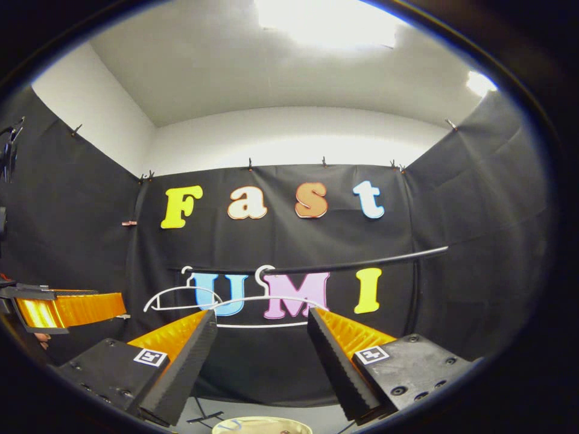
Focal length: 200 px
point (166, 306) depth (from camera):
82.1 centimeters
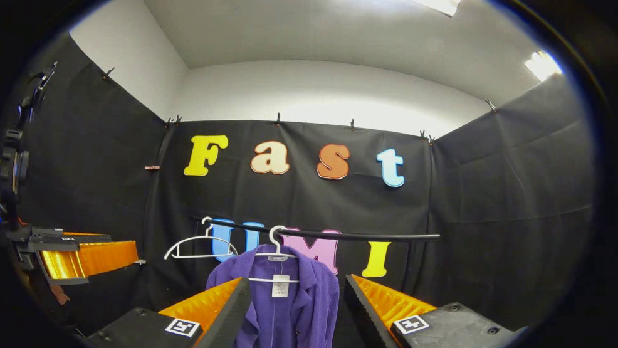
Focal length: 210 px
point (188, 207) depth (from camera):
101.6 centimeters
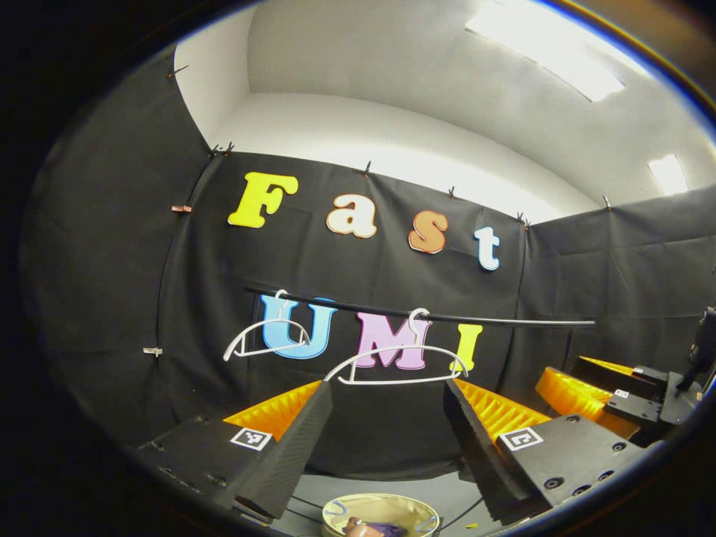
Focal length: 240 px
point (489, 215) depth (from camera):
99.4 centimeters
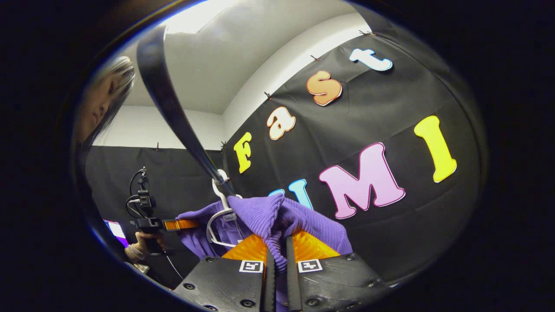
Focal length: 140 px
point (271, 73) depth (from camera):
143.1 centimeters
